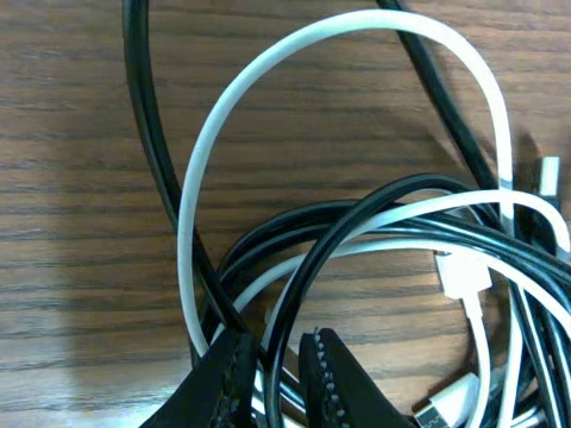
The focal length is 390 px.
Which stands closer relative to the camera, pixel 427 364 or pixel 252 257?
pixel 252 257

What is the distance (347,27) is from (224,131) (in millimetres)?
44

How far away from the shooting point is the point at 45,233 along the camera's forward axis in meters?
0.092

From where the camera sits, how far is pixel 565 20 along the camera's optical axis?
12.5 centimetres

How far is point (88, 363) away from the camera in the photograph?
97mm

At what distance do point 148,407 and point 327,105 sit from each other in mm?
95

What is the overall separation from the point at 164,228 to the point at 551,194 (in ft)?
0.381

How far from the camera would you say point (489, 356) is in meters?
0.124

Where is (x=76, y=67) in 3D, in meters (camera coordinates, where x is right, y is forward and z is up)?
(-0.050, 0.091, 0.035)

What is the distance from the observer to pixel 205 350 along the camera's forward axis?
98 mm

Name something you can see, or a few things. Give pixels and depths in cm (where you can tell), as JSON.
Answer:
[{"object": "white plug", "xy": [465, 279], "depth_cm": 12.0}, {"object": "white cable", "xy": [202, 155]}]

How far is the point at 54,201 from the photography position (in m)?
0.092

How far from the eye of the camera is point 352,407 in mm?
62

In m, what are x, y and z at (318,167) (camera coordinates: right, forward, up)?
(0.009, 0.108, 0.013)

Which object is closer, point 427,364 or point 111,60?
point 111,60

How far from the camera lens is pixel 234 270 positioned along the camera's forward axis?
0.101m

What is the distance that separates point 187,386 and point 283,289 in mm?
41
